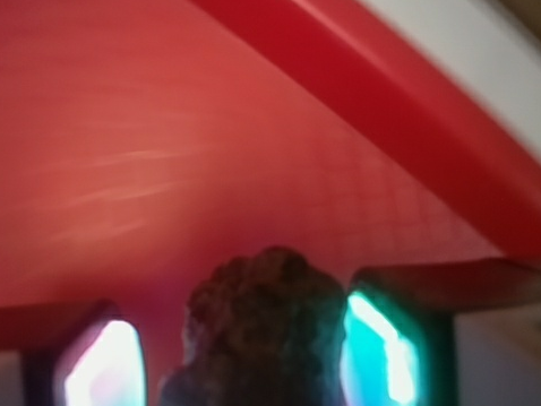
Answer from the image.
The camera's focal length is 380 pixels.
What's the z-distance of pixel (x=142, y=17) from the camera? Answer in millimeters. 116 millimeters
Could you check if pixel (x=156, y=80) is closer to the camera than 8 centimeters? No
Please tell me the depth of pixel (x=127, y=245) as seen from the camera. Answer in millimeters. 116 millimeters
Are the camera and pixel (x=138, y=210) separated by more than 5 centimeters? Yes
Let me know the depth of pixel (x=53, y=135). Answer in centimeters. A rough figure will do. 11 centimeters
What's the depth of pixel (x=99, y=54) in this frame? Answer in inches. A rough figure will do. 4 inches
